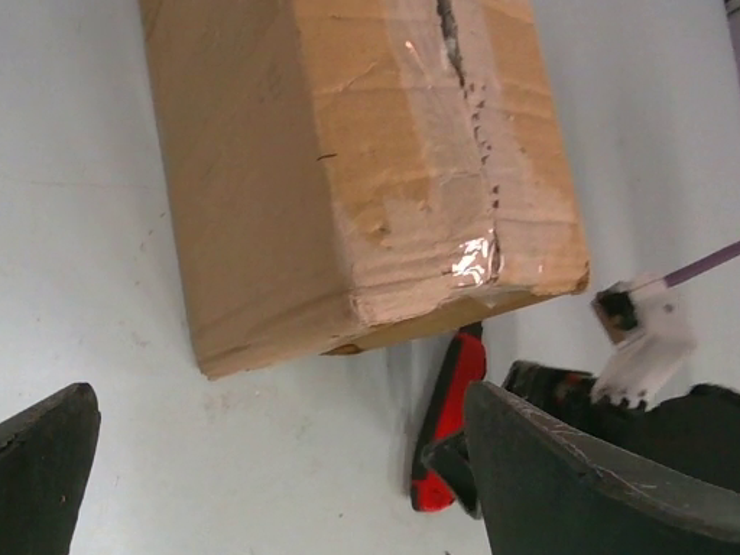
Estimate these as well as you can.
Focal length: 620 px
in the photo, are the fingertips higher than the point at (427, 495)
Yes.
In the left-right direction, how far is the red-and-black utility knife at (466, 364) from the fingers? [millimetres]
141 millimetres to the right.
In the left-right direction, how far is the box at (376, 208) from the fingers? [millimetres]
35 millimetres to the right.
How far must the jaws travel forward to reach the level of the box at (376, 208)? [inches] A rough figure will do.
4 inches.
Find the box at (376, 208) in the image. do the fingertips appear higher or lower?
Lower.
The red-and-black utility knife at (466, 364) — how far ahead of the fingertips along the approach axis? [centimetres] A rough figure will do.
20 centimetres.
